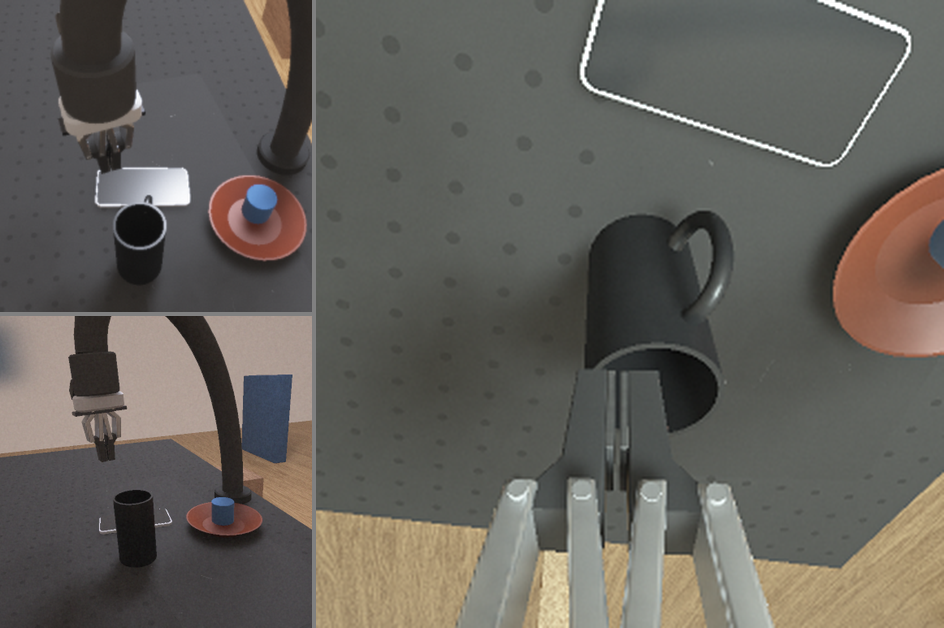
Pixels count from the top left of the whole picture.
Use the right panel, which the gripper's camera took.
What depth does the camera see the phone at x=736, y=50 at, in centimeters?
24.1 centimeters.
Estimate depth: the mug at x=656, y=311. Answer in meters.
0.236 meters.
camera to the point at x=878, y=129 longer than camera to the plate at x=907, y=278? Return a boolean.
False
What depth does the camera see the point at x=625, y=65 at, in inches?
9.6 inches.
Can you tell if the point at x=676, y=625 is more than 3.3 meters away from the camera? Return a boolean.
False
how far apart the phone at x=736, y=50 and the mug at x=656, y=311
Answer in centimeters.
13.5 centimeters.
